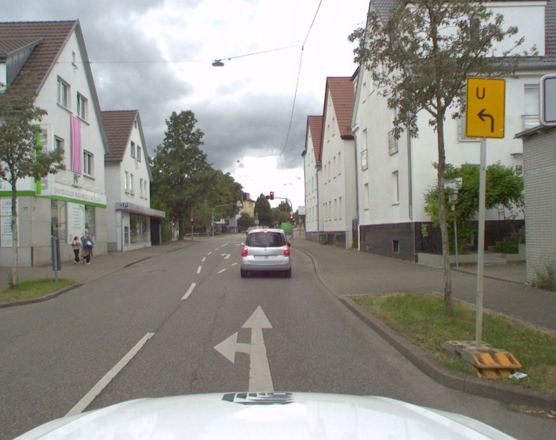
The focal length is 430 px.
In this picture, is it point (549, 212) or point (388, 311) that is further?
point (549, 212)

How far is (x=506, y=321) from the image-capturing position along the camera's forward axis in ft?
20.8

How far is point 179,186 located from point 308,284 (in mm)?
46081

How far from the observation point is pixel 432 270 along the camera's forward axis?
46.3ft

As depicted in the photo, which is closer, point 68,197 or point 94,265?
point 94,265

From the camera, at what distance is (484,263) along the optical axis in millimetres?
14976

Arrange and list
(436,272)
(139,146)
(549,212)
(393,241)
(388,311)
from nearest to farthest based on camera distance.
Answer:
(388,311)
(549,212)
(436,272)
(393,241)
(139,146)

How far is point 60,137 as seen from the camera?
2101 cm

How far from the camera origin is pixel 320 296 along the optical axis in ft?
32.2

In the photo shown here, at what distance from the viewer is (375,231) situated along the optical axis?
72.6 ft

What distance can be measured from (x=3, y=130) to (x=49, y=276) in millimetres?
6679

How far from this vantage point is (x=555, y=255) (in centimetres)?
939

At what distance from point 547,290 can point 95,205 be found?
2330 cm

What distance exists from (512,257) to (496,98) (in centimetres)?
1215

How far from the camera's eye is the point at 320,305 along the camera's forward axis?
8.67m

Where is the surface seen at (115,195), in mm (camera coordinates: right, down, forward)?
(-12005, -1730, 30942)

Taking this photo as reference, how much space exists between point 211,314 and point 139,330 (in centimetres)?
150

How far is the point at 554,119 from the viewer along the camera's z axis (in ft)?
14.8

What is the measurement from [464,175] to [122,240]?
23757 millimetres

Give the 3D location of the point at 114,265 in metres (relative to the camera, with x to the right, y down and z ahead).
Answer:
(-7.58, 2.09, 19.36)

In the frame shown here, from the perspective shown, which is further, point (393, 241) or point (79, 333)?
point (393, 241)

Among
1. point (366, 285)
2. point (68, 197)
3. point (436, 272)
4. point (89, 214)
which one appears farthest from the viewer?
point (89, 214)

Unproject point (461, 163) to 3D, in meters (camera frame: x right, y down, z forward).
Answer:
(7.01, -2.11, 17.13)
